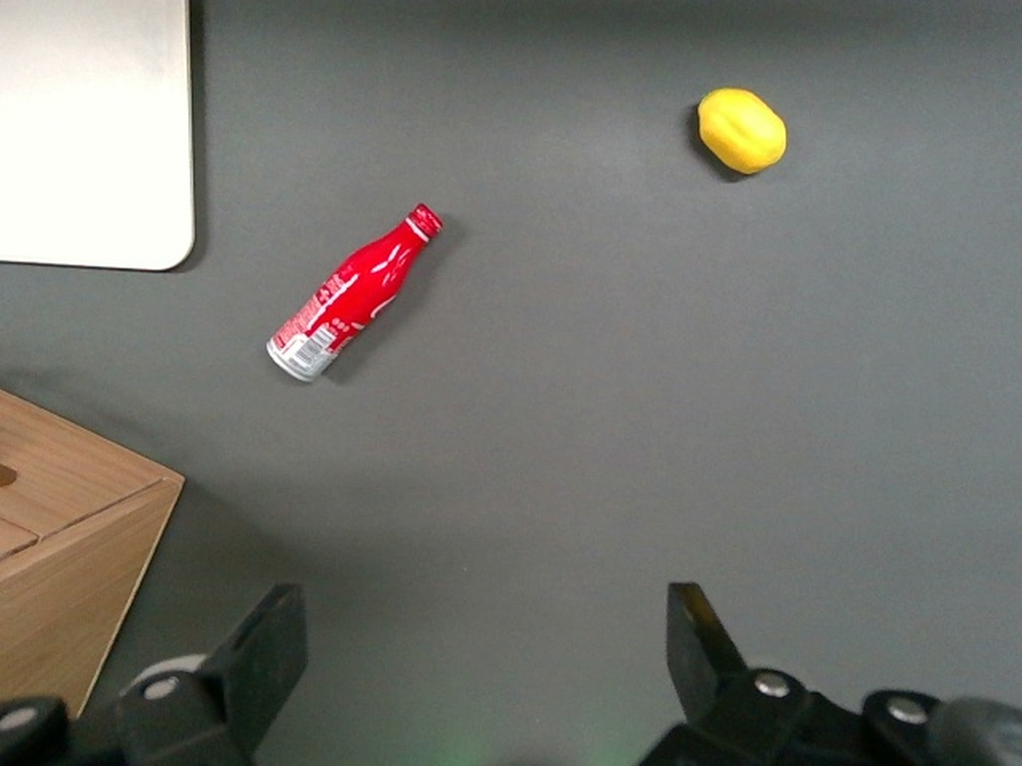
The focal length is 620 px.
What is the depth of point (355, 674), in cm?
62.6
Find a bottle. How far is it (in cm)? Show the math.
Location: (371, 275)
Endpoints: (282, 368), (434, 213)
Size in the image = sqrt((434 - 282)**2 + (368 - 213)**2) = 217 px
True size ~ 18.4 cm
Depth = focal length * true size / size in the image = 620 * 18.4 / 217 = 52.6 cm
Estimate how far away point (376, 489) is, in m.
0.599
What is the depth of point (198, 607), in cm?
61.4
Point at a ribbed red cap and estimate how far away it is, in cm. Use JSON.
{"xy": [427, 222], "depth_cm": 52.2}
